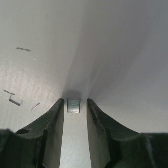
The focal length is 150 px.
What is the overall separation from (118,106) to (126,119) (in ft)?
0.058

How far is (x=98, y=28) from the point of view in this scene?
125mm

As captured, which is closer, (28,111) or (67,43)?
(67,43)

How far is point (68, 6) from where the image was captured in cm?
11.9

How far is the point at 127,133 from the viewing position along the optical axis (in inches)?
2.77

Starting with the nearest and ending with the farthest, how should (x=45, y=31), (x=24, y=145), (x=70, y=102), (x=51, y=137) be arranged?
(x=24, y=145)
(x=51, y=137)
(x=45, y=31)
(x=70, y=102)

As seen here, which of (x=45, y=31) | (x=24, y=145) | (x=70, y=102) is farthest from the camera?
(x=70, y=102)

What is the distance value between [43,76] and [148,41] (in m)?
0.098

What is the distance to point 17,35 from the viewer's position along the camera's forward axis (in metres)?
0.128

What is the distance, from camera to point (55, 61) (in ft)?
0.446

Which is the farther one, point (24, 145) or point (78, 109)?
point (78, 109)

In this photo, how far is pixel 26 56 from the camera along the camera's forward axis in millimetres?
134

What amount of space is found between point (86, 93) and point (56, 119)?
0.061 metres

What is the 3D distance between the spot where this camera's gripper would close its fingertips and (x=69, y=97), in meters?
0.007

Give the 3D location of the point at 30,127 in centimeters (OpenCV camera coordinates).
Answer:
(-2.8, 2.3, 7.8)

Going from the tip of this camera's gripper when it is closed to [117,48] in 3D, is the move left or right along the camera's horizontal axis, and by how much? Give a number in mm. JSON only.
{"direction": "right", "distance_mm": 38}

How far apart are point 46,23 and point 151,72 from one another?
0.336ft

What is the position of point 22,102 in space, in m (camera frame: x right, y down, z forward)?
(-0.064, 0.019, 0.152)

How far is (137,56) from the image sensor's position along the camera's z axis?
0.441ft

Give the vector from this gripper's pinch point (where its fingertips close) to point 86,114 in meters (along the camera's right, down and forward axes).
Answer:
(0.012, 0.015, 0.008)

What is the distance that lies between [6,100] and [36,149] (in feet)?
0.406

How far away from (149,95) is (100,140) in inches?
3.92

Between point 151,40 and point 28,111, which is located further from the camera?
point 28,111

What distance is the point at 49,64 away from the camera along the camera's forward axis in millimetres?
137

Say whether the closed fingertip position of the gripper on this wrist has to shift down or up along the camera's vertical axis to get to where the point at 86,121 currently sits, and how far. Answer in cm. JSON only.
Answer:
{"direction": "down", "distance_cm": 2.3}

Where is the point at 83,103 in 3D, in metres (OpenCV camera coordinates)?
(-0.001, 0.020, 0.152)

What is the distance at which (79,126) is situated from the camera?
16.3 centimetres
